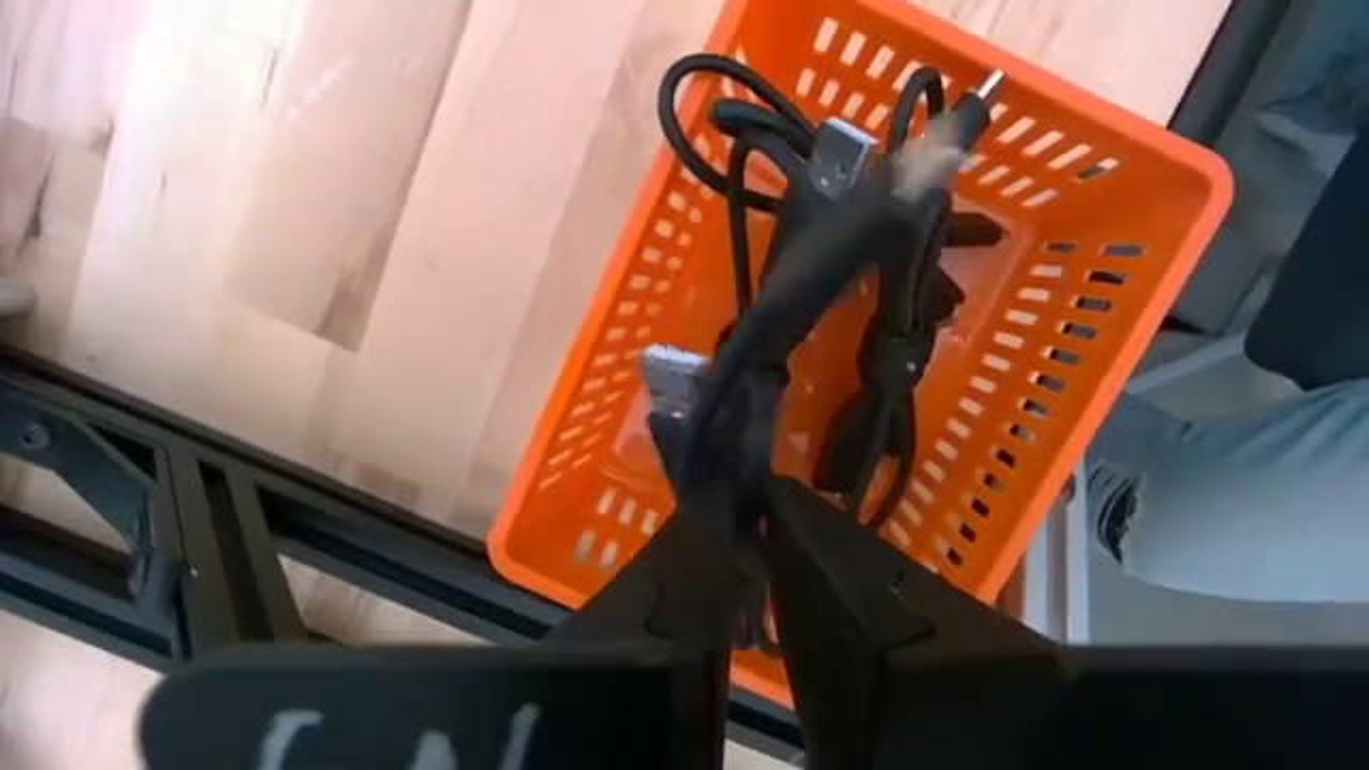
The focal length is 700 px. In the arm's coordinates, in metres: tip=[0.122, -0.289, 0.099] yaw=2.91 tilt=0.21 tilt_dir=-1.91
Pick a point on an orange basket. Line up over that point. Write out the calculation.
Orange basket: at (1166, 204)
Going straight down, the gripper lands at: (715, 396)
Offset right in the image ≈ 0.102 m
Offset up in the image ≈ 0.054 m
Image right, in the arm's axes = (cos(yaw), sin(yaw)) = (cos(2.91), sin(2.91)) = (-0.973, 0.230)
Image up, in the arm's axes = (-sin(yaw), cos(yaw)) = (-0.230, -0.973)
Move = offset right × image right + offset up × image up = 0.102 × (-0.973, 0.230) + 0.054 × (-0.230, -0.973) = (-0.112, -0.029) m
New position = tip + move = (0.122, -0.289) + (-0.112, -0.029) = (0.010, -0.318) m
Distance to move = √((-0.112)² + (-0.029)²) = 0.116 m
Lined up to begin with (within 0.02 m)? 0.116 ≥ 0.02, so no
